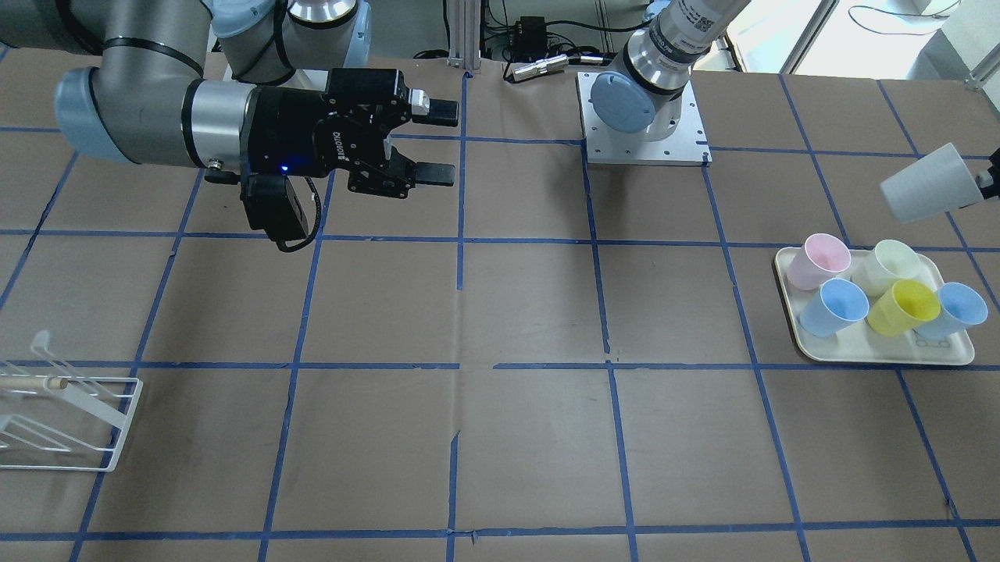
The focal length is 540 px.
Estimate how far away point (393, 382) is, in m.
0.833
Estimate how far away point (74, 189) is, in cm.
98.9
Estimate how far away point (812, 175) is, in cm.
108.8
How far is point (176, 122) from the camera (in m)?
0.443
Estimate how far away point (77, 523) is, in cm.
71.8
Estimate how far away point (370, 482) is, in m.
0.761
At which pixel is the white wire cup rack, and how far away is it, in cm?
(52, 418), 78.0 cm
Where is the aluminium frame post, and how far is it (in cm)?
(463, 16), 109.2 cm
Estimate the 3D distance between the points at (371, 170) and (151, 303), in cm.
59.6
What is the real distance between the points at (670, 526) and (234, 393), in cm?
65.9
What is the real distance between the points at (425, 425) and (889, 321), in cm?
75.6
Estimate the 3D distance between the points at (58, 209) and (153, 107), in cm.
72.0
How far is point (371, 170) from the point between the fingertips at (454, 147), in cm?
8.1
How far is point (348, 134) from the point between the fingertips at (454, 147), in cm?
9.4
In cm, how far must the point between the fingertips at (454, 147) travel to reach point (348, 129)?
9.5
